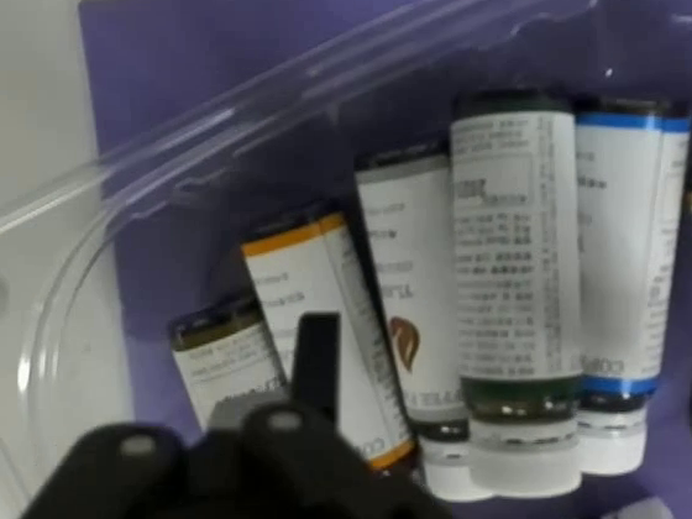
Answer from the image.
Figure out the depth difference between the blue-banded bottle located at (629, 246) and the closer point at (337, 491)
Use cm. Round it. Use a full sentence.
The blue-banded bottle located at (629, 246) is farther from the camera than the point at (337, 491) by 8 cm.

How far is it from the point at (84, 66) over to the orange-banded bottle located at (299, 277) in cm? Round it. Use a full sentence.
The estimated distance from the orange-banded bottle located at (299, 277) to the point at (84, 66) is 8 cm.

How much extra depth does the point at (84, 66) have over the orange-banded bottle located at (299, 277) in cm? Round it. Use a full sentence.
Behind the orange-banded bottle located at (299, 277), at a greater camera distance, sits the point at (84, 66), by 3 cm.

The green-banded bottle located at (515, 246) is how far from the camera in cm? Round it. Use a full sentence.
The distance between the lens and the green-banded bottle located at (515, 246) is 18 cm.

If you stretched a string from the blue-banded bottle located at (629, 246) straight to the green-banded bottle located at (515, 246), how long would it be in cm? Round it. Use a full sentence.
The distance from the blue-banded bottle located at (629, 246) to the green-banded bottle located at (515, 246) is 2 cm.

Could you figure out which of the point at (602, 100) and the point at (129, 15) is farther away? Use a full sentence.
In this photo, of the point at (602, 100) and the point at (129, 15), the more distant one is the point at (129, 15).

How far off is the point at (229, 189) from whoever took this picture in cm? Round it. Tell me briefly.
The point at (229, 189) sits 22 cm from the camera.

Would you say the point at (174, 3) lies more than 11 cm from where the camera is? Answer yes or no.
Yes.

